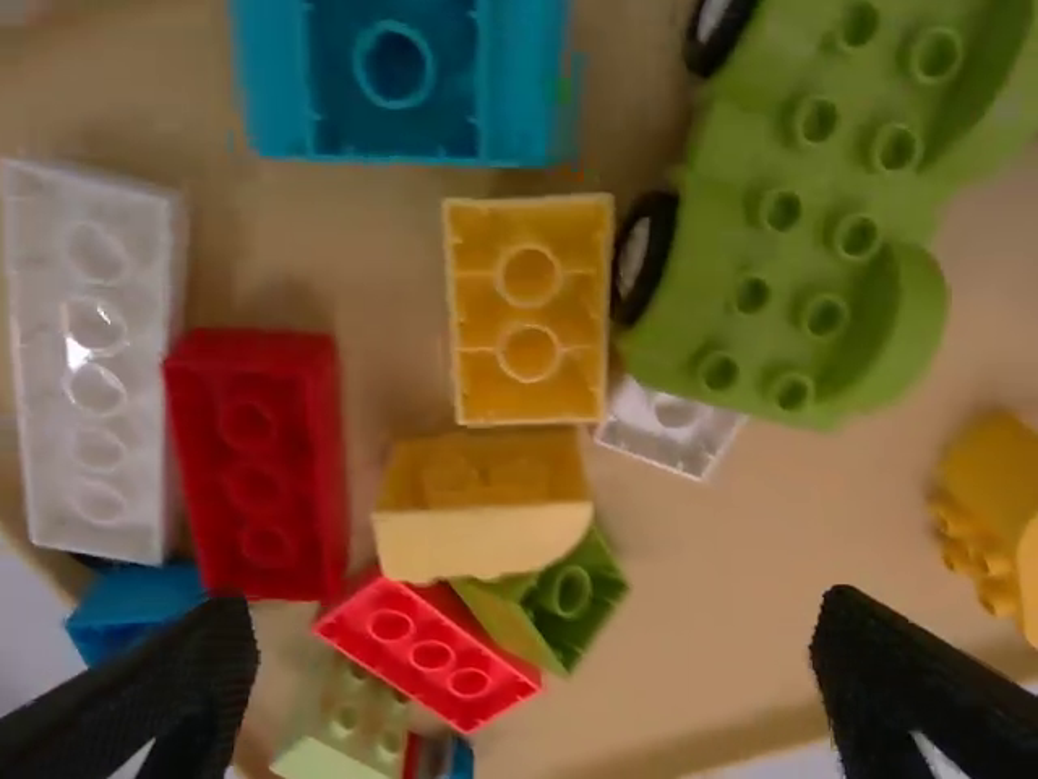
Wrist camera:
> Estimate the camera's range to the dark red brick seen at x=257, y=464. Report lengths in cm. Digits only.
14.4
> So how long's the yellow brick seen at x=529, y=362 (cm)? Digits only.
4.8
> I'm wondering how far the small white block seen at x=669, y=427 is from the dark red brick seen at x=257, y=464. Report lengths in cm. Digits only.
9.8
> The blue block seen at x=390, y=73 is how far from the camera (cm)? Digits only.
11.2
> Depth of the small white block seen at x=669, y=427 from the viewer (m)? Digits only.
0.157
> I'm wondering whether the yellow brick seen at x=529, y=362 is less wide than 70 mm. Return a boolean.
true
